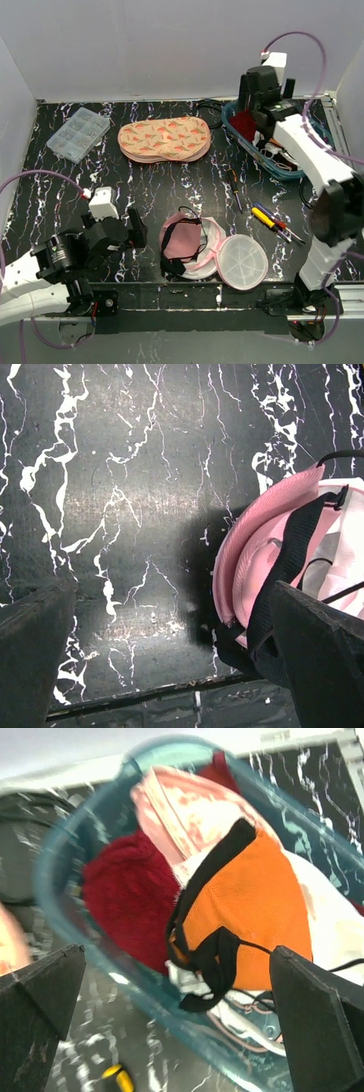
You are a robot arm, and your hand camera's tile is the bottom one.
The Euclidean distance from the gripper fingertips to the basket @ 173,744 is 278 mm.
